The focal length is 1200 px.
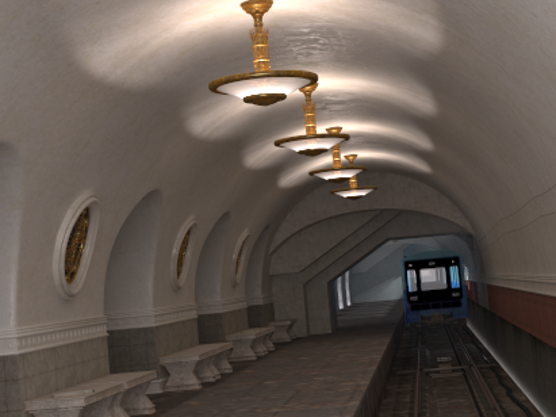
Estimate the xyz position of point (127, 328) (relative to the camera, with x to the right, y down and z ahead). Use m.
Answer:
(-2.21, 1.76, 17.76)

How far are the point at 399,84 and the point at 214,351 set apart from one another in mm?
6139

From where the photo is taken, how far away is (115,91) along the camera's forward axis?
1195 cm

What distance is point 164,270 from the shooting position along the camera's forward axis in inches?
727

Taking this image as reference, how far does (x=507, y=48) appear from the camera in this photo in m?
9.42

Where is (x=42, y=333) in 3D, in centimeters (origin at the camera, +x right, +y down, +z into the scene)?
(-245, 130, 1257)

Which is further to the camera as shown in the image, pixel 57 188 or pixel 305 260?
pixel 305 260

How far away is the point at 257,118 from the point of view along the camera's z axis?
1742 centimetres

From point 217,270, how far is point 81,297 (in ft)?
31.7

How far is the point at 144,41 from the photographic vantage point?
11115 millimetres

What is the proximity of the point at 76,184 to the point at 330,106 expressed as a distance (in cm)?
602

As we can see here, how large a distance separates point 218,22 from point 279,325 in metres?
19.1

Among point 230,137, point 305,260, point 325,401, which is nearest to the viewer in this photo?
point 325,401

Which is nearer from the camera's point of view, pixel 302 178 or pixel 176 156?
pixel 176 156

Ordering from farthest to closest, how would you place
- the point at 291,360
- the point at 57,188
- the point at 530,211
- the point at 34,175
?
1. the point at 291,360
2. the point at 530,211
3. the point at 57,188
4. the point at 34,175

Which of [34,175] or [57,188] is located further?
[57,188]

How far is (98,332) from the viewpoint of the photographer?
14.7 meters

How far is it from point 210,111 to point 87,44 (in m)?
5.13

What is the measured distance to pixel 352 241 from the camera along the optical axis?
3165 centimetres

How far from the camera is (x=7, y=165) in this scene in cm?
1109

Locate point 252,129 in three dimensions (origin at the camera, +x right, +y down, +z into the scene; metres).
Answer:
(-0.38, -1.19, 18.02)

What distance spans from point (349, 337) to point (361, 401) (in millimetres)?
14704

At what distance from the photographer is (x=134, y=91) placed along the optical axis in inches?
489
